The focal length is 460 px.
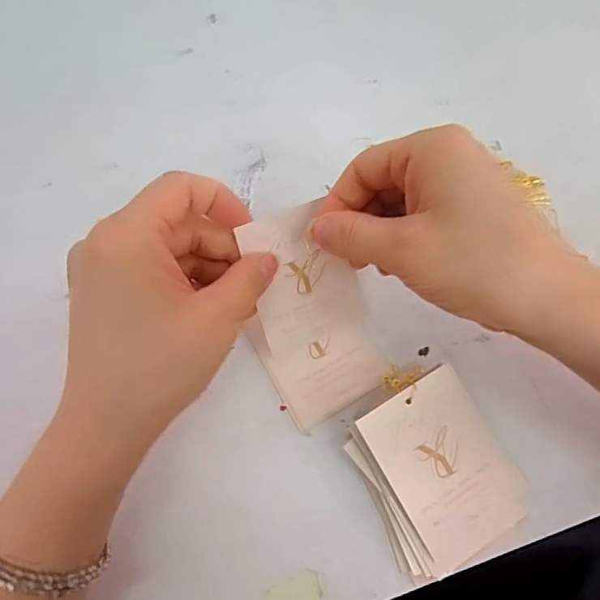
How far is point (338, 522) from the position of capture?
246mm

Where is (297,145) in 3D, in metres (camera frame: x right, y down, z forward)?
(-0.002, -0.109, 0.326)

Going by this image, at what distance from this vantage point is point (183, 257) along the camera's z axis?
0.742 feet

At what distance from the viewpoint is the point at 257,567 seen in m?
0.239

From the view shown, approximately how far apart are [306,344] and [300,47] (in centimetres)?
23.8

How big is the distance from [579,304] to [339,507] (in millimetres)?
159

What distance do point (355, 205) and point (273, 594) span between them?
0.654ft

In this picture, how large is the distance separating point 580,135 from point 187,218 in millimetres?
286

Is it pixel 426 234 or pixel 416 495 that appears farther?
pixel 416 495

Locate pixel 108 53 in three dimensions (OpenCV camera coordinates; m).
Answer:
(-0.153, -0.197, 0.368)

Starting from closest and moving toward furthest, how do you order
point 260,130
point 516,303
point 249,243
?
point 516,303 → point 249,243 → point 260,130

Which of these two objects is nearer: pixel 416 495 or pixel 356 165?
pixel 356 165

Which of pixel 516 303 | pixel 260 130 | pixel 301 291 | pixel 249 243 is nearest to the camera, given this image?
pixel 516 303

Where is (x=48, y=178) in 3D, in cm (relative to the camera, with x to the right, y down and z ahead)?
(-17.8, -8.5, 32.4)

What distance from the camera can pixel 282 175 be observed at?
0.317 meters

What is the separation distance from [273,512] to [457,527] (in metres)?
0.095

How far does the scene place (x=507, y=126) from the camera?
32.6cm

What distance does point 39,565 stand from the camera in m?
0.168

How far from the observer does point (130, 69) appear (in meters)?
0.357

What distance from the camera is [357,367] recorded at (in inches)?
10.61

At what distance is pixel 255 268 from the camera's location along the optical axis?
22.0cm

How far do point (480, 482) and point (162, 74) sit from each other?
0.351 m

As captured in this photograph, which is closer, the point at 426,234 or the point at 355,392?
the point at 426,234
